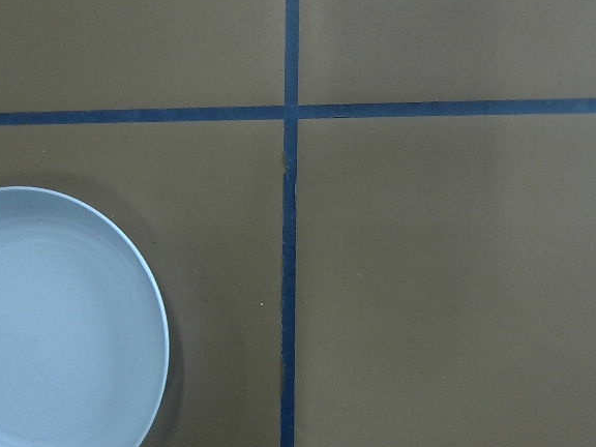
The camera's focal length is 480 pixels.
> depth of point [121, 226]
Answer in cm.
36.7 cm.
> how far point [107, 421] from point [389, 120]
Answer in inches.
11.9 in.
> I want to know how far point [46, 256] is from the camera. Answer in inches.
14.4 in.
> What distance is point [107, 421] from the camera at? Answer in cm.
35.4 cm.
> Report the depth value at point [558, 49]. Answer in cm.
33.6 cm.
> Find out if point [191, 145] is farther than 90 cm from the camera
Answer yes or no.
No.
